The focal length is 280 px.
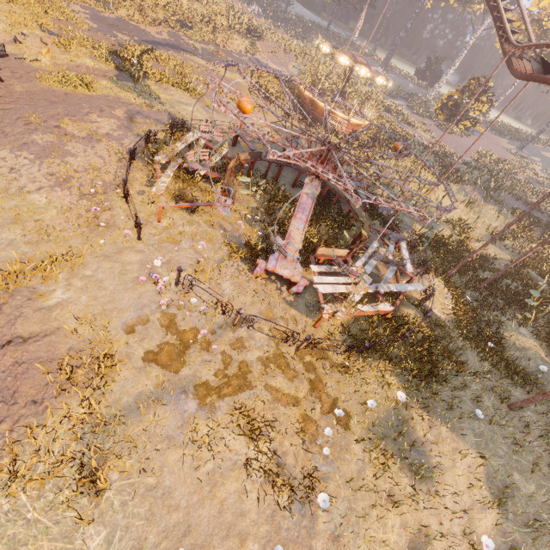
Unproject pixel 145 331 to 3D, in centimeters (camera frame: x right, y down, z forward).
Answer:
(-311, 135, 661)

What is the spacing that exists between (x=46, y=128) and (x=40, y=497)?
11.5m

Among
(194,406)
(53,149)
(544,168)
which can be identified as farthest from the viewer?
(544,168)

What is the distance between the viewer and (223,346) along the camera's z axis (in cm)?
715

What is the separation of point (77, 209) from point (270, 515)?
30.4ft

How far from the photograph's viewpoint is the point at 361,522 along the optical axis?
560cm

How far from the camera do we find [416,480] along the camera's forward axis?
6.65m

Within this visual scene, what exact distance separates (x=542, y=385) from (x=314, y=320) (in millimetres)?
10100

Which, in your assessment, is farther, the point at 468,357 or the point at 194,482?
the point at 468,357

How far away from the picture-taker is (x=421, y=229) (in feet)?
60.6

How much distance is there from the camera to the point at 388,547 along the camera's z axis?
5.50 m

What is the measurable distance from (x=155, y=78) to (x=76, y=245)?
1505cm

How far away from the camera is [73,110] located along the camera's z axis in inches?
451

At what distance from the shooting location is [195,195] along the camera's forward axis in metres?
10.9

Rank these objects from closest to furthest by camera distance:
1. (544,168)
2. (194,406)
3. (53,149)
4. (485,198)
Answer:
(194,406) < (53,149) < (485,198) < (544,168)

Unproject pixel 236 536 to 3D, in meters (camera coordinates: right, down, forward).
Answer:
(-0.69, 4.69, 4.93)

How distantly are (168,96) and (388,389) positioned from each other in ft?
61.7

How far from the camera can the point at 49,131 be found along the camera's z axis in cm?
998

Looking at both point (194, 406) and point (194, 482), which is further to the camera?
point (194, 406)

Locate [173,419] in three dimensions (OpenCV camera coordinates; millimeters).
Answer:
(-2103, 2991, 5680)

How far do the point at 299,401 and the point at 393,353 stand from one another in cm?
404

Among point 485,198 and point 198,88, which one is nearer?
point 198,88

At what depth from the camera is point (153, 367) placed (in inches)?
244
